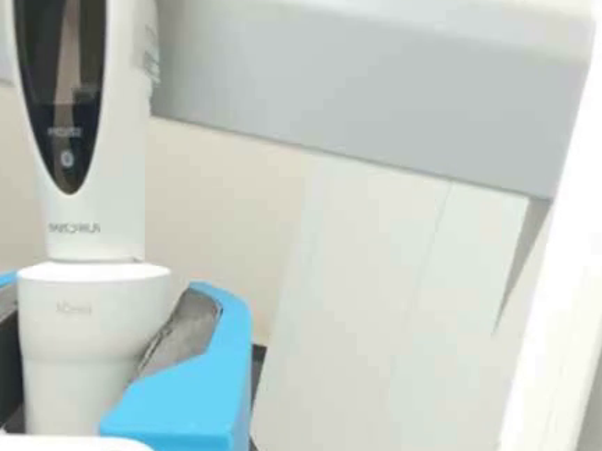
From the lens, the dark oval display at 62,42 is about 10.6 cm away.
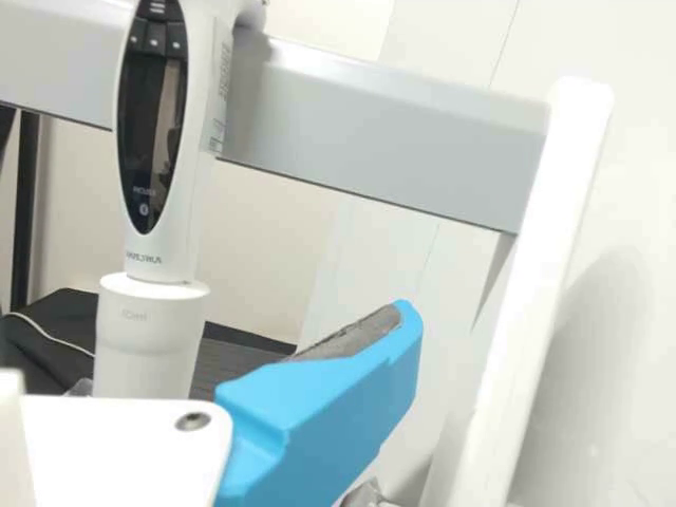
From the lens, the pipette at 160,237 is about 15.5 cm away.
